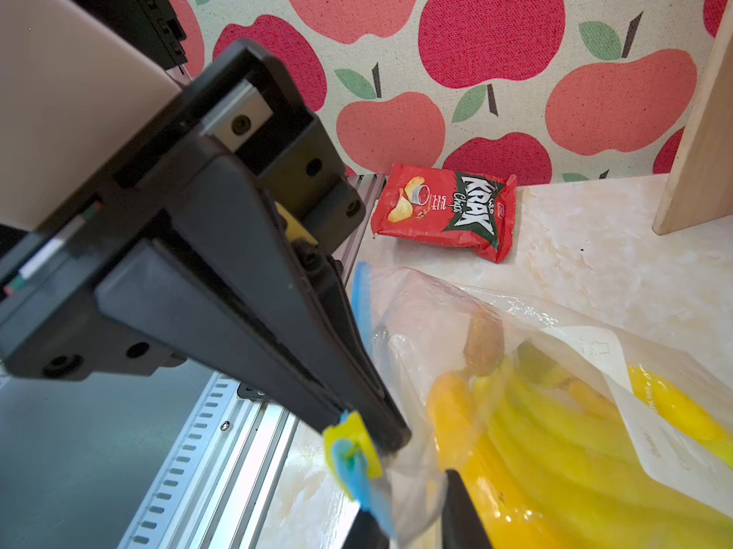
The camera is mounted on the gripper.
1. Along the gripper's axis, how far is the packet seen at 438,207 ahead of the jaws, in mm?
424 millimeters
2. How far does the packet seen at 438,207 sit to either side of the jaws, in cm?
right: 3.4 centimeters
